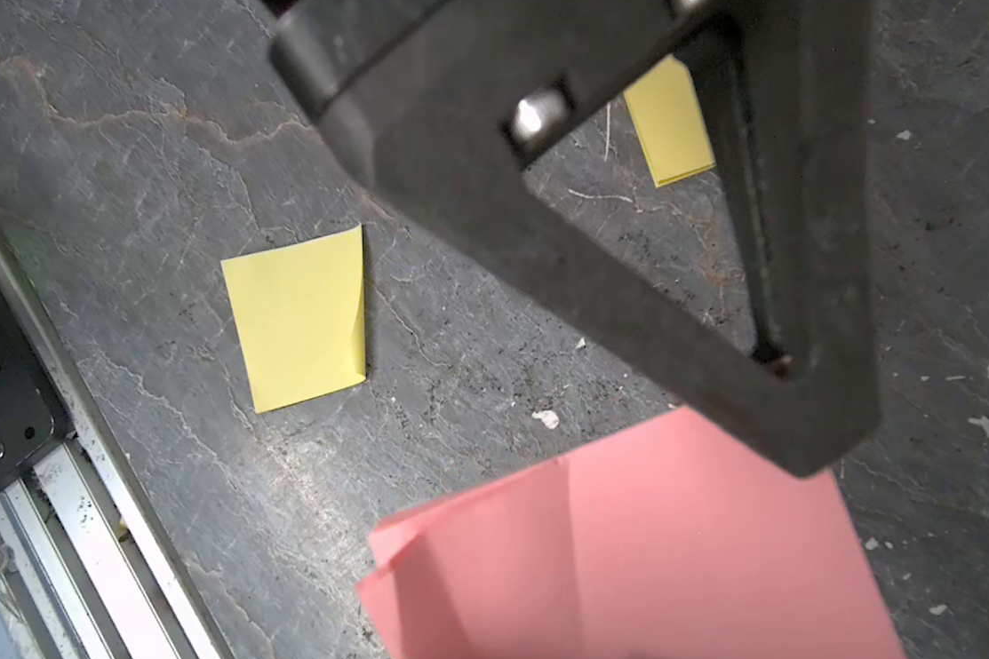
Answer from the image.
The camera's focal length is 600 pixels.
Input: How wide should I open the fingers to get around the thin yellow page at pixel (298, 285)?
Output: Around 6.5 centimeters across.
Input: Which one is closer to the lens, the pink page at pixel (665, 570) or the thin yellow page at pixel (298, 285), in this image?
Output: The pink page, it seems.
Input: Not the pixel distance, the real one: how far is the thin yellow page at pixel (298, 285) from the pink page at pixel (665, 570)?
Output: Around 25.8 centimeters.
